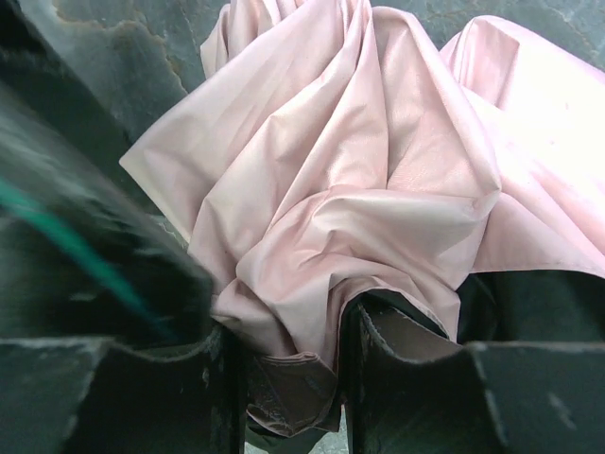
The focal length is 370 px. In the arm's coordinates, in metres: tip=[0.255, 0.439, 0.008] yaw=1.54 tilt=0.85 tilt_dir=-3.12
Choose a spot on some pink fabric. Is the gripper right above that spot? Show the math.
Pink fabric: at (345, 158)
Spot straight below the gripper: (295, 272)
Gap right in the image ≈ 0.017 m
Gap up in the image ≈ 0.038 m
Image right, in the arm's axes = (cos(yaw), sin(yaw)) = (cos(1.54), sin(1.54)) = (0.031, 1.000)
Image up, in the arm's axes = (-sin(yaw), cos(yaw)) = (-1.000, 0.031)
Move = gap right × image right + gap up × image up = 0.017 × (0.031, 1.000) + 0.038 × (-1.000, 0.031) = (-0.037, 0.018) m
Goal = tip + move = (0.255, 0.439) + (-0.037, 0.018) = (0.218, 0.457) m
Length of the move = √((-0.037)² + 0.018²) = 0.041 m
Lined up (within 0.02 m)? 0.041 ≥ 0.02, so no
